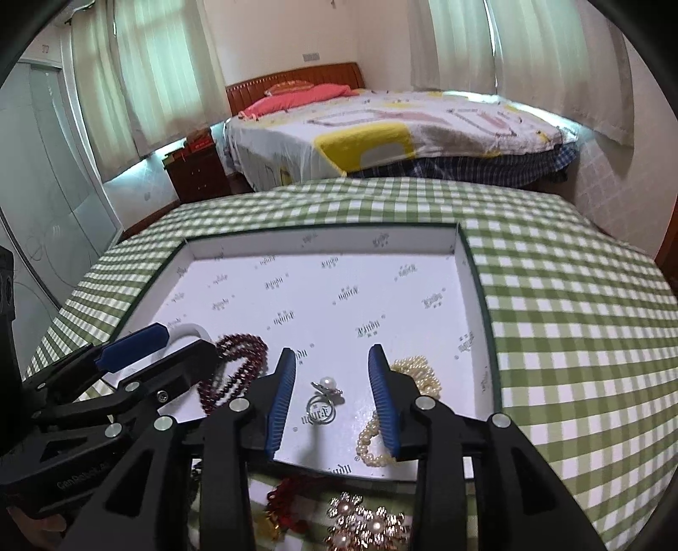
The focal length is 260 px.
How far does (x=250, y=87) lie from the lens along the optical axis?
1.734 metres

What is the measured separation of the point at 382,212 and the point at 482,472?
0.294 m

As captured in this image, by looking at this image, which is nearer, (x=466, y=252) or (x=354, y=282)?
(x=466, y=252)

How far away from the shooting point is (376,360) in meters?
0.105

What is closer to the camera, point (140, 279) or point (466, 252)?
point (466, 252)

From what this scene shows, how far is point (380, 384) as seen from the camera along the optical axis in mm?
92

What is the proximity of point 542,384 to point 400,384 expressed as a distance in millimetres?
138

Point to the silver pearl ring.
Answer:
[324,401]

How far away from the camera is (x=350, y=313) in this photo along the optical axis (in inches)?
8.31

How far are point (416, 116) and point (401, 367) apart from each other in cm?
69.2

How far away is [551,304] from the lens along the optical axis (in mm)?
172

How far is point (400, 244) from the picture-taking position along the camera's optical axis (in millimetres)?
247

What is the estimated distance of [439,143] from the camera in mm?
509

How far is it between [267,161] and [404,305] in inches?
29.53

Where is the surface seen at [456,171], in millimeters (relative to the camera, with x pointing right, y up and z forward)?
(332, 316, 570)

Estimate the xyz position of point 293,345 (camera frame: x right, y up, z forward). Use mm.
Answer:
(-29, -42, 199)

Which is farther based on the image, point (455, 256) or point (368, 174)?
point (368, 174)

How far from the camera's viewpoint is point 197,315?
243mm
